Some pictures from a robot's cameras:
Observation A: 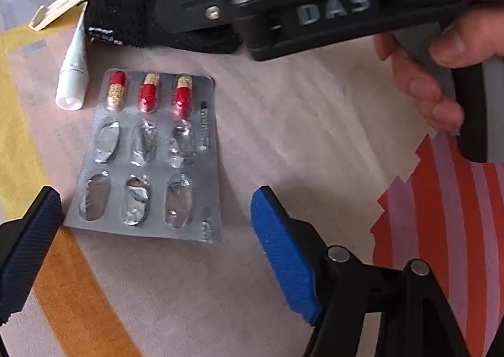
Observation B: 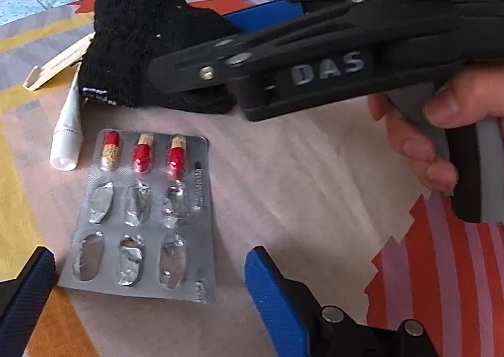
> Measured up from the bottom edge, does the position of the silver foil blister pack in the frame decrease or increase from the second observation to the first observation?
Increase
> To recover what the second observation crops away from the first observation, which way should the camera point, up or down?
Down
